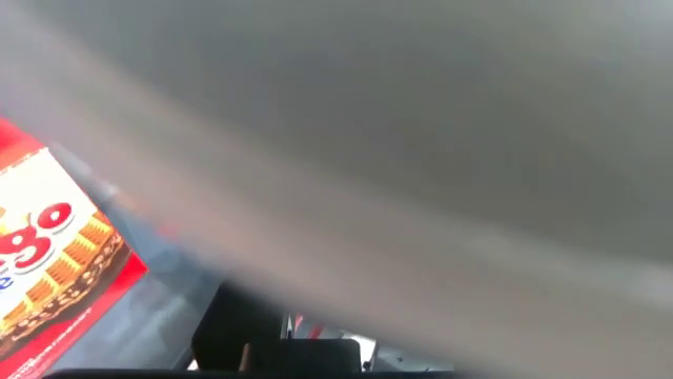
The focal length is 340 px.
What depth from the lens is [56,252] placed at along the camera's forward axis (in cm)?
16.5

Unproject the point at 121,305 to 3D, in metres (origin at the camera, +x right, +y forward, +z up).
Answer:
(-0.148, 0.236, -0.077)

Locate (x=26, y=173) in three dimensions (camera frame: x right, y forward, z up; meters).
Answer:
(-0.120, 0.132, 0.008)

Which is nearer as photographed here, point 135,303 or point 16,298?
point 16,298

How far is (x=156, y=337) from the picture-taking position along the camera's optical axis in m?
0.23

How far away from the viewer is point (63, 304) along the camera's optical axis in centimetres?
18.9

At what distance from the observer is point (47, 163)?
13.9 cm

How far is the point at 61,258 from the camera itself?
0.557ft

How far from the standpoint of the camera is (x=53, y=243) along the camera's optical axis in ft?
0.53

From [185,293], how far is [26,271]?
106 mm

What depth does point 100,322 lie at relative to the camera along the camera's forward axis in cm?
22.8

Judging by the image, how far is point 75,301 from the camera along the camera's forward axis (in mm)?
196

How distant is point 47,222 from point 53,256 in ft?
0.07

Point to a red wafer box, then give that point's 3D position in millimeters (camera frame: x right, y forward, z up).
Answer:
(53, 263), at (-138, 167, -34)

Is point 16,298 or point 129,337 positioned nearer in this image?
point 16,298

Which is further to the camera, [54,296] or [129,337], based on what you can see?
[129,337]

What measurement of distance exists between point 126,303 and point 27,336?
6.1 centimetres

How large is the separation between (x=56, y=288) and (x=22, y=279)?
2.5cm
